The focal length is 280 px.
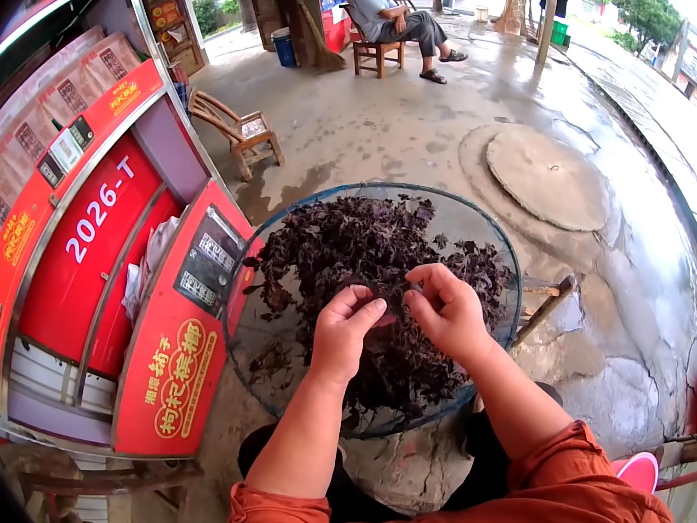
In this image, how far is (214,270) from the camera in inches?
34.70

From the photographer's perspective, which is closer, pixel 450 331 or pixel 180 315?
pixel 450 331

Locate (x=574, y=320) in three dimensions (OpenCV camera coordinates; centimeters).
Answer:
(92.9, 25.5, 88.5)

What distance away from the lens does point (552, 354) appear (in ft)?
2.695

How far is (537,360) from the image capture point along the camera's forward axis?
2.712ft

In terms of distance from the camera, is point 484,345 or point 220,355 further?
point 220,355

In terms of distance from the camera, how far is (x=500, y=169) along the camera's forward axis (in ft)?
4.117

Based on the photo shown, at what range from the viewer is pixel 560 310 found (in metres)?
0.911

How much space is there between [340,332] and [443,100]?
206.0cm

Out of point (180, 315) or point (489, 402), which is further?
point (180, 315)

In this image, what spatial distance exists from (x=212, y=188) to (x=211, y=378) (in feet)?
2.133

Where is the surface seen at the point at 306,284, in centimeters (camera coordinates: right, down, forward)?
(-9.2, 5.0, 61.4)

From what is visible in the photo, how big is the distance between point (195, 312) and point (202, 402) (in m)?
0.325

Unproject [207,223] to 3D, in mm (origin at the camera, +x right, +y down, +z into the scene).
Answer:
(-464, -119, 838)

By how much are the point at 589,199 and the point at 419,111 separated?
122.7cm

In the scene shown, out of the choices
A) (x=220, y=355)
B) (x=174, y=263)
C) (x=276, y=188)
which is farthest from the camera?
(x=276, y=188)

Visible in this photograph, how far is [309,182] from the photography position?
1353 mm

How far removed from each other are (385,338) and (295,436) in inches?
8.95

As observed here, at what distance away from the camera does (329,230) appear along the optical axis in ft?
2.067

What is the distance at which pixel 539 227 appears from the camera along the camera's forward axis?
3.604 ft

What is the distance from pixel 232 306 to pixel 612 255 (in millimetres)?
1795

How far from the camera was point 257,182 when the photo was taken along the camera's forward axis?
4.633ft

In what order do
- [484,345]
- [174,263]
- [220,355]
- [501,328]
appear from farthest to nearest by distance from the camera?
[220,355], [174,263], [501,328], [484,345]
